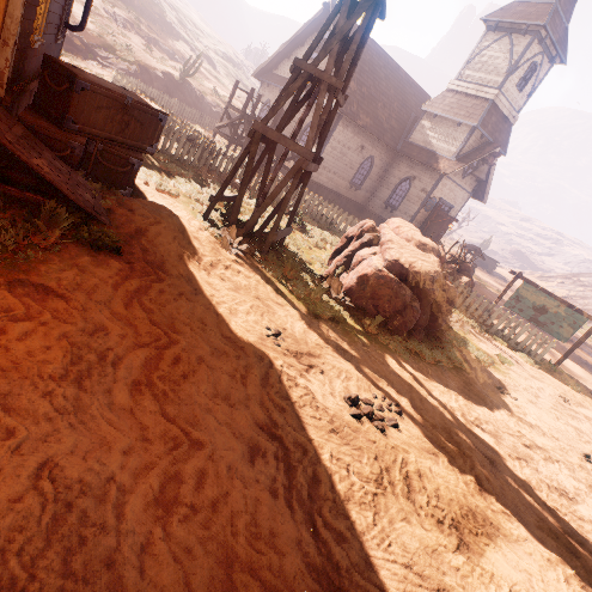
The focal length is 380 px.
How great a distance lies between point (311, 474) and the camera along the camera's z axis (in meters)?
3.65

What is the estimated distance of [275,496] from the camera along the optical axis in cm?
321

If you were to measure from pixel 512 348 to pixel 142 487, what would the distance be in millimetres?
14783

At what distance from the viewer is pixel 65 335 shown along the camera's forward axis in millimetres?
3455

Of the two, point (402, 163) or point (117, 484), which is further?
point (402, 163)

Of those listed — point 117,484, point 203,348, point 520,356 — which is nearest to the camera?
point 117,484

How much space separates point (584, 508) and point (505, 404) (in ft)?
8.46

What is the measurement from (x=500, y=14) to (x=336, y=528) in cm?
2951

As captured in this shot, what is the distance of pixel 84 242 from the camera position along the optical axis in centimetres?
480

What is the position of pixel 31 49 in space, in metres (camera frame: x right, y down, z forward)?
(-4.78, -4.45, 6.54)

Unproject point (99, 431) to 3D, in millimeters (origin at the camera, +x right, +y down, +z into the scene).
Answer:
(-1513, 1038, 2814)

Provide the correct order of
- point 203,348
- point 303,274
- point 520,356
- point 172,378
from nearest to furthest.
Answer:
point 172,378, point 203,348, point 303,274, point 520,356

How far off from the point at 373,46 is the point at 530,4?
28.5 feet

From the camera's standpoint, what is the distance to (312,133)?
25.7ft

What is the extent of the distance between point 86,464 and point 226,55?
70579 millimetres

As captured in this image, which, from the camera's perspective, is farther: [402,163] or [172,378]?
[402,163]

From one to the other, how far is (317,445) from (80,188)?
488 cm

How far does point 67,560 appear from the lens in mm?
2045

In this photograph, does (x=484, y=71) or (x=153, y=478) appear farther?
(x=484, y=71)

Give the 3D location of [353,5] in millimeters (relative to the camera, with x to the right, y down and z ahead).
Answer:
(1131, -5916, 7950)

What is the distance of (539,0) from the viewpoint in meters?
22.6

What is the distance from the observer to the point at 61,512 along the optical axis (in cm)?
221

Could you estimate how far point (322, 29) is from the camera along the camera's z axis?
7552mm
